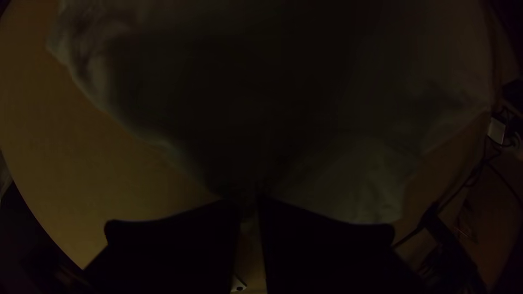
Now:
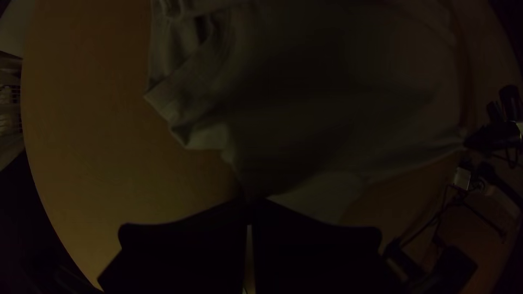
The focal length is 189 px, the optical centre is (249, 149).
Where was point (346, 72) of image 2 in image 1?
out of view
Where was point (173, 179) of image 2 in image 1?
[99, 148]
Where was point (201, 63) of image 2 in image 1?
out of view
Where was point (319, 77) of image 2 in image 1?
out of view
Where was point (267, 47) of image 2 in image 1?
out of view
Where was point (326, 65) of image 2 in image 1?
out of view
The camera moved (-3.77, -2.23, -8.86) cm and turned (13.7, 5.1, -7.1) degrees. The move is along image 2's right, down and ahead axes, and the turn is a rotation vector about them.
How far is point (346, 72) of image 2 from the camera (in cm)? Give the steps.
Match in image 1: out of view, so can't triangulate
Estimated depth ~ 14.8 cm
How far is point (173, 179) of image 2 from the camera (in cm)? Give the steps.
Match in image 1: (99, 148)
Lens distortion: too large to triangulate
Estimated depth ~ 18.0 cm
